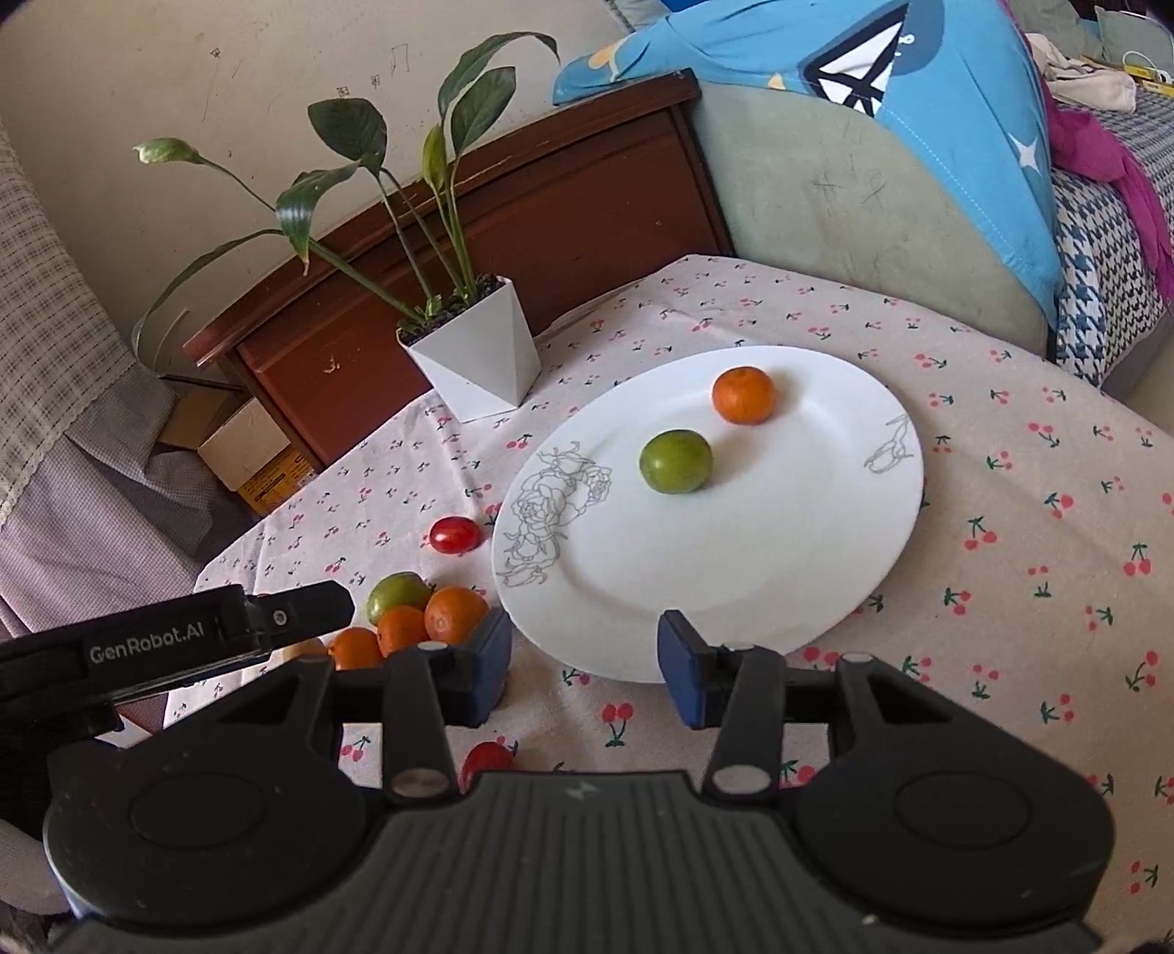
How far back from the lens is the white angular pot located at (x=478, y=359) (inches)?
In this image, the depth of the white angular pot located at (x=478, y=359) is roughly 14.6 inches.
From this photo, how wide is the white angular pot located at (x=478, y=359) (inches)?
The span of the white angular pot located at (x=478, y=359) from edge to edge is 3.2 inches.
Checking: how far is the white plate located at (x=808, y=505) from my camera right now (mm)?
The estimated depth of the white plate located at (x=808, y=505) from the camera is 215 millimetres.
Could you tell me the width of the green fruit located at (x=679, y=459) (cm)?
The span of the green fruit located at (x=679, y=459) from edge to edge is 3.2 centimetres.
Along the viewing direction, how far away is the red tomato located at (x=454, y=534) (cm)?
Seen from the camera, the red tomato located at (x=454, y=534) lies at a depth of 29.1 centimetres.
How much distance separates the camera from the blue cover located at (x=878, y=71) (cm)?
From the lens, the blue cover located at (x=878, y=71) is about 21.5 centimetres away.
